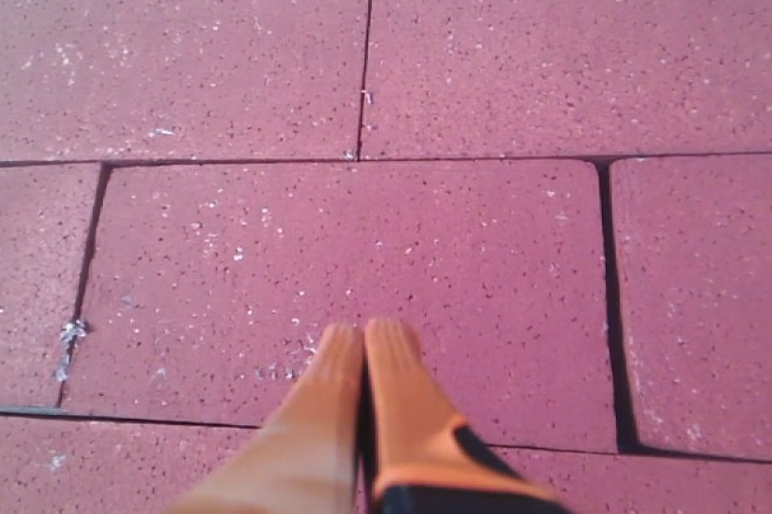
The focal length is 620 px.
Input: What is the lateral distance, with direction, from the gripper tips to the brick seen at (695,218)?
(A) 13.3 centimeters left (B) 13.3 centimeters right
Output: B
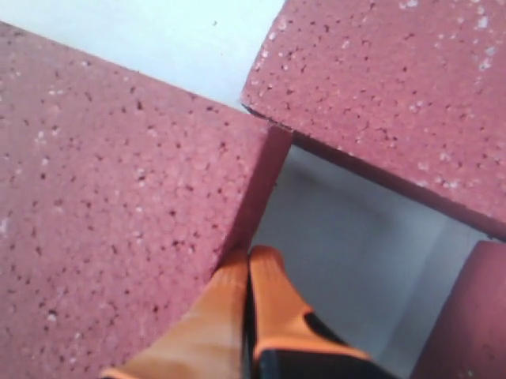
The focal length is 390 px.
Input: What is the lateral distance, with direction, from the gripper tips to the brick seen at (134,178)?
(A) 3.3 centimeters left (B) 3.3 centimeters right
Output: A
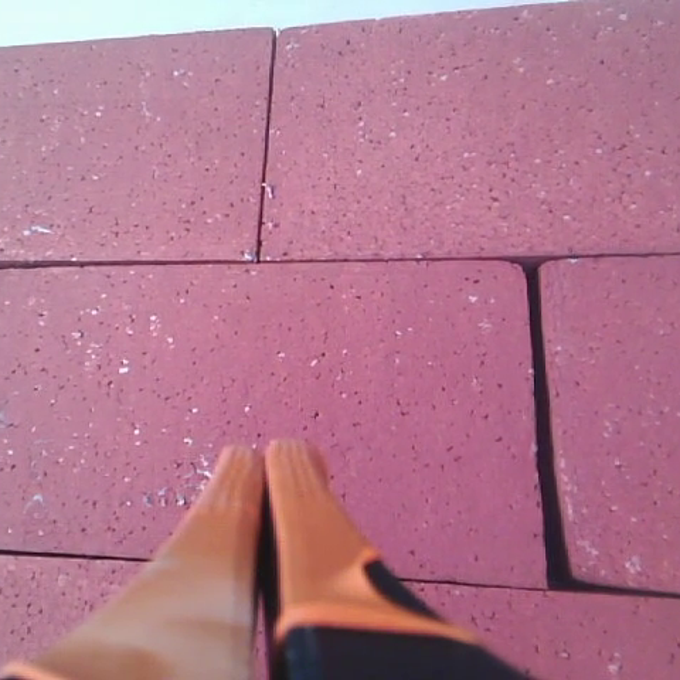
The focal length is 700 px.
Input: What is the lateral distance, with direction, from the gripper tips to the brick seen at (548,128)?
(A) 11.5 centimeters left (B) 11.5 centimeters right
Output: B
